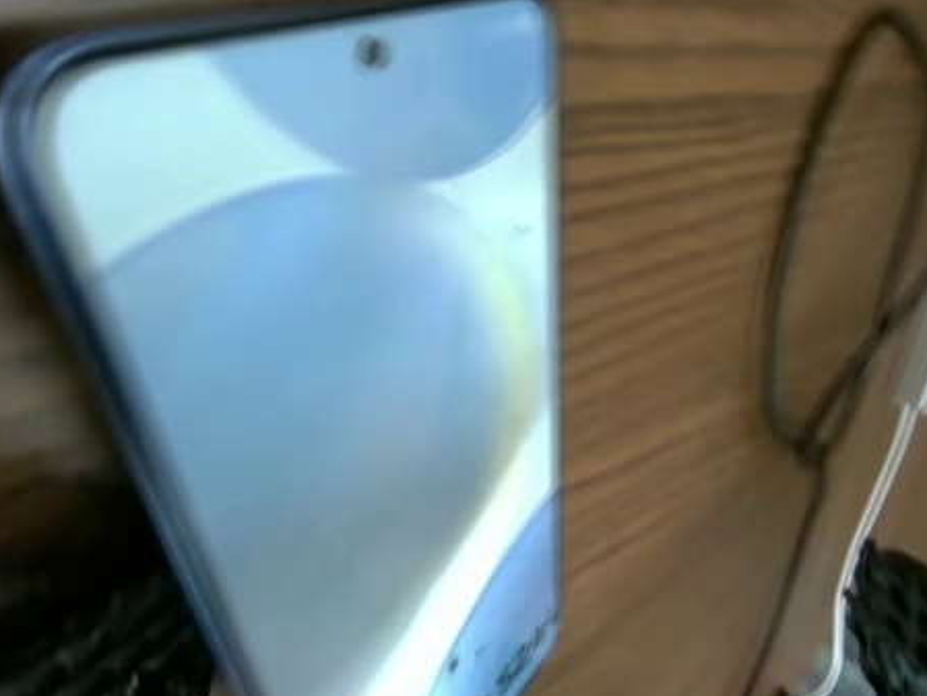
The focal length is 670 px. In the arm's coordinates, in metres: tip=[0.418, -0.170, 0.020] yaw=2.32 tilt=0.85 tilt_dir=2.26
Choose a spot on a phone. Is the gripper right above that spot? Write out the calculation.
Phone: pixel (277, 170)
Going straight down, the gripper lands at: (423, 495)
Gap right in the picture ≈ -0.015 m
Gap up in the picture ≈ 0.056 m
Picture right, in the arm's axes = (cos(yaw), sin(yaw)) = (cos(2.32), sin(2.32)) = (-0.681, 0.732)
Picture up, in the arm's axes = (-sin(yaw), cos(yaw)) = (-0.732, -0.681)
Move = gap right × picture right + gap up × picture up = -0.015 × (-0.681, 0.732) + 0.056 × (-0.732, -0.681) = (-0.031, -0.049) m
New position = tip + move = (0.418, -0.170) + (-0.031, -0.049) = (0.387, -0.219) m
Distance to move = √((-0.031)² + (-0.049)²) = 0.058 m
Lined up (within 0.02 m)? 0.058 ≥ 0.02, so no
